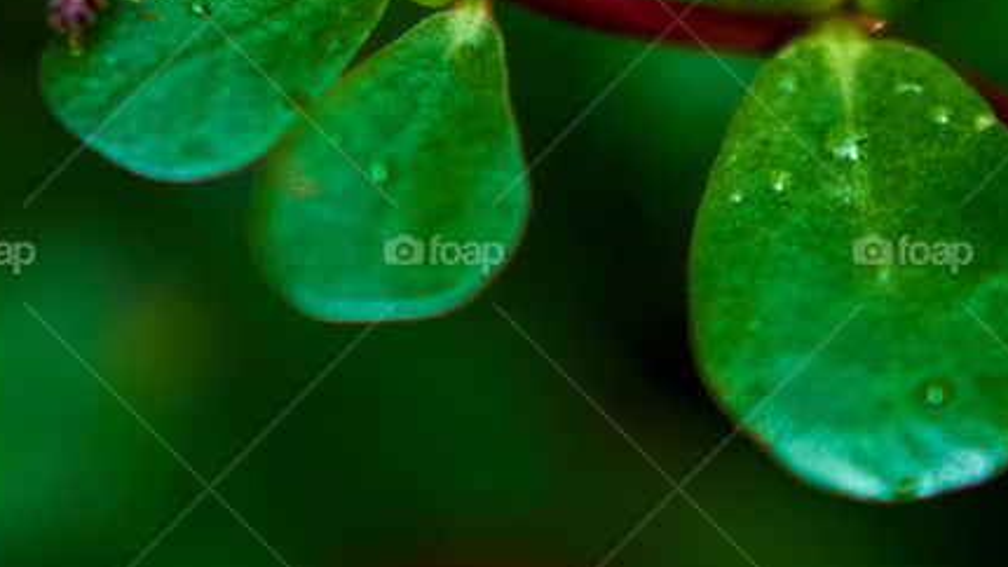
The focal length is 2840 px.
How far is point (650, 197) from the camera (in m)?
0.18
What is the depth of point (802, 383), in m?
0.12
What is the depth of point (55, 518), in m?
0.18
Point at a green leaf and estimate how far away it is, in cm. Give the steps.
Position in the image: (880, 272)
Opposite edges: (819, 33), (936, 493)
Size in pixels = √((936 - 819)² + (493 - 33)²) = 475 px
Actual size ≈ 2.1 cm
Depth = focal length × actual size / size in pixels = 2840 × 2.1 / 475 = 12.6 cm
